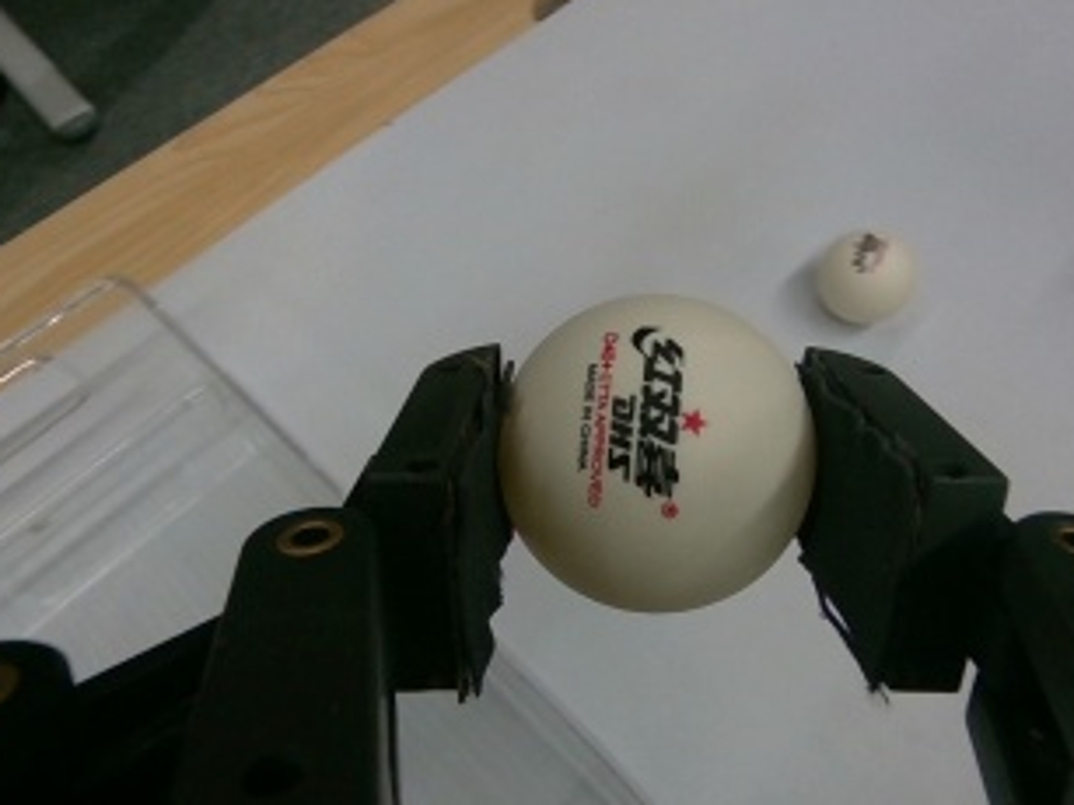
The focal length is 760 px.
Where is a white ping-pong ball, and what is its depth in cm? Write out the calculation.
Position in the image: (865, 267)
Endpoints: (816, 278), (914, 278)
Span in the image = 914 − 816 = 98 px
Real span ≈ 3.9 cm
Depth = focal length × real span ÷ span in the image = 760 × 3.9 ÷ 98 = 30.2 cm
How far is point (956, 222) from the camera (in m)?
0.364
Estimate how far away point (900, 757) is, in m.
0.258
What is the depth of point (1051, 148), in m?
0.385
